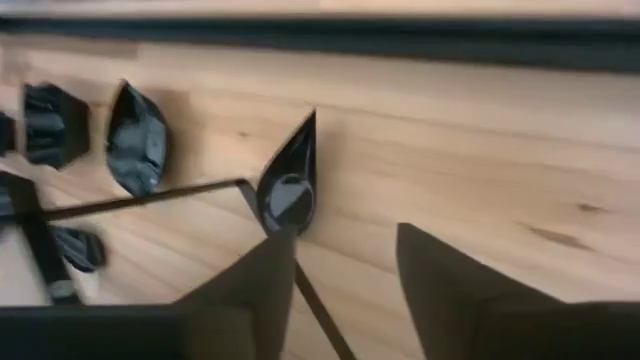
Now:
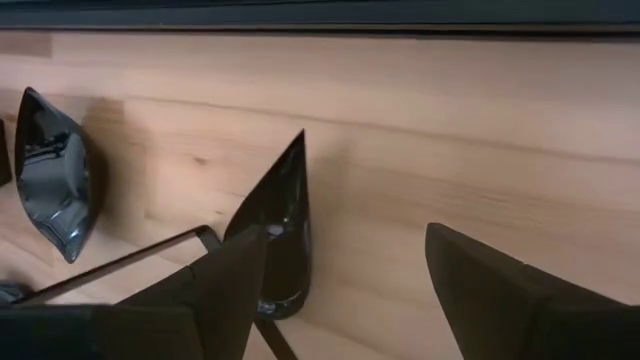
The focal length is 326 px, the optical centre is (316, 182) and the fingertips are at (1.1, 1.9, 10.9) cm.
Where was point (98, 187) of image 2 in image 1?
[167, 152]
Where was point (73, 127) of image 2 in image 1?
[155, 109]
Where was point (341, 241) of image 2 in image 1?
[338, 186]
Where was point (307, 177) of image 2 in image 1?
[316, 144]
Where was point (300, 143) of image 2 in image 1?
[312, 120]
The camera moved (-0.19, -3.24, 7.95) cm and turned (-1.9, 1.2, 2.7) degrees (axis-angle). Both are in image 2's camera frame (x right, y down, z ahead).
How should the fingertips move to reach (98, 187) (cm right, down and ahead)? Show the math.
In image 1: (167, 152)
Lens distortion: small
With the camera's turn undone = (167, 152) rotated by (1.9, -1.2, -2.7) degrees = (157, 148)
Disparity in x = 157 - 98 = 59 px
Pixels from centre = 157 - 316 = -159 px
Depth = (focal length * move right - pixels from centre * move ahead) / disparity = (326 * (-0.19) - (-159) * 7.95) / 59 = (-61.94 - (-1264.05)) / 59 = 1202.11 / 59 = 20.4 cm
Right of the camera: about -13.9 cm
Down from the camera: about 0.3 cm
Offset = (right, down, depth) - fingertips = (-13.9, 0.3, 20.4) - (1.1, 1.9, 10.9) = (-15.0, -1.6, 9.5) cm
Between the fingers? no
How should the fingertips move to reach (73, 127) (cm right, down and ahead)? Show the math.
In image 1: (155, 109)
Lens distortion: small
With the camera's turn undone = (155, 109) rotated by (1.9, -1.2, -2.7) degrees = (142, 105)
Disparity in x = 142 - 73 = 69 px
Pixels from centre = 142 - 316 = -174 px
Depth = (focal length * move right - pixels from centre * move ahead) / disparity = (326 * (-0.19) - (-174) * 7.95) / 69 = (-61.94 - (-1383.3)) / 69 = 1321.36 / 69 = 19.2 cm
Right of the camera: about -14.6 cm
Down from the camera: about -3.3 cm
Offset = (right, down, depth) - fingertips = (-14.6, -3.3, 19.2) - (1.1, 1.9, 10.9) = (-15.7, -5.2, 8.3) cm
Between the fingers? no
